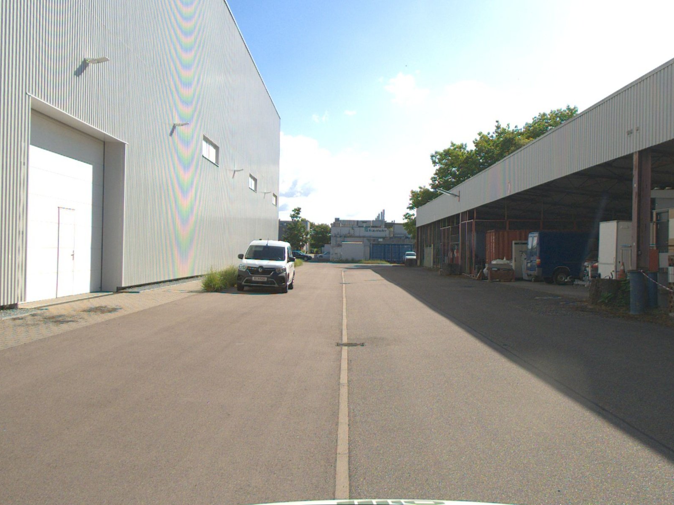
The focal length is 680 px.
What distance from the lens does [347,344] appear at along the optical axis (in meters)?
11.9

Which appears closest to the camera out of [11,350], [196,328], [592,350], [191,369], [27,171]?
[191,369]

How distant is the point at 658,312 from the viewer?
1571 cm

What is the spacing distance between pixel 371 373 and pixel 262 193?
1891 inches

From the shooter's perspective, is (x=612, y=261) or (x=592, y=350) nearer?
(x=592, y=350)

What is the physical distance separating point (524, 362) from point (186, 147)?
73.6ft

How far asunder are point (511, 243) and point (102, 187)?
23515 millimetres

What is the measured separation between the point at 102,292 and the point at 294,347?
11.5 meters

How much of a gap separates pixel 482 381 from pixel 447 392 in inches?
31.2

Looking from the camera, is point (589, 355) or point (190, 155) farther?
point (190, 155)

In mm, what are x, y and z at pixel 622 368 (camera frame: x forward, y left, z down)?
(8628, -3657, 1416)

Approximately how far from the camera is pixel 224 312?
16.6m

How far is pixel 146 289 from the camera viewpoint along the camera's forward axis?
2223cm

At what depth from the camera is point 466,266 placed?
41.9 meters

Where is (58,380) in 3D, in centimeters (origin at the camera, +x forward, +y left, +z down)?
(772, 312, 137)

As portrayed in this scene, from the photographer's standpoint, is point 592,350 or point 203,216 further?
point 203,216

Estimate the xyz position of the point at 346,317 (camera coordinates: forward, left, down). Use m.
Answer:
(16.74, -0.23, 1.52)

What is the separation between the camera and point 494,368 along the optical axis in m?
8.90

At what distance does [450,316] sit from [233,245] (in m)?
27.5

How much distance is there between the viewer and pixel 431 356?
1019 cm

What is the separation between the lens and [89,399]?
6804mm

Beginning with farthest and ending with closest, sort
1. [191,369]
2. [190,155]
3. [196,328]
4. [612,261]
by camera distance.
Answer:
[190,155] > [612,261] > [196,328] > [191,369]

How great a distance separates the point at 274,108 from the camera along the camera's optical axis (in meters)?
64.3
